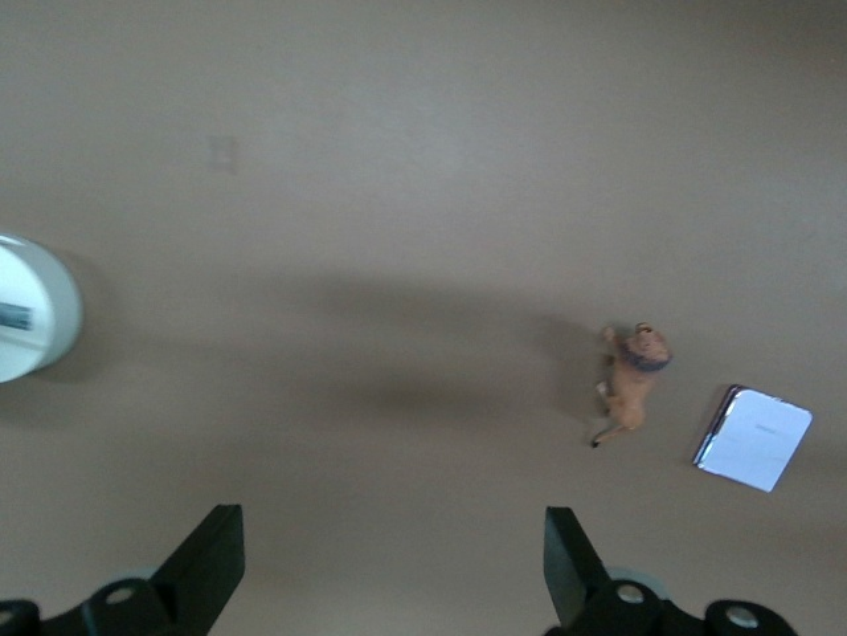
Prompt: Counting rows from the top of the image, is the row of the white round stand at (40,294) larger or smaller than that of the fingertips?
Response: Smaller.

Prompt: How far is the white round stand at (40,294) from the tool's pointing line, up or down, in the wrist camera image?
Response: Up: 6.4 cm.

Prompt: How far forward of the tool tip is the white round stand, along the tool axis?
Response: 23.6 cm.

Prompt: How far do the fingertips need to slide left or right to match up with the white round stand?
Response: Left: 29.0 cm.

